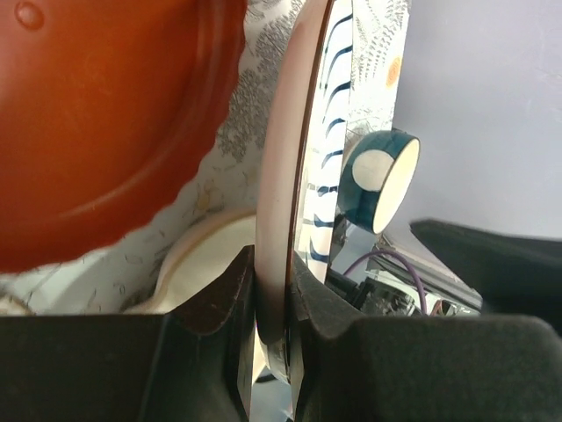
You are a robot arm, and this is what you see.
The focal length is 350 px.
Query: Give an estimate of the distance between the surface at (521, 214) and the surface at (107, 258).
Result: 0.549 m.
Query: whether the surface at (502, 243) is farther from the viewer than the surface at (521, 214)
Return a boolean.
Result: False
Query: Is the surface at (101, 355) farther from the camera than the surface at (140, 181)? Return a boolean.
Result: False
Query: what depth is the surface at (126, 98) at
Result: 0.149 m.
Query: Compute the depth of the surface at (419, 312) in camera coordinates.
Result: 0.351 m.
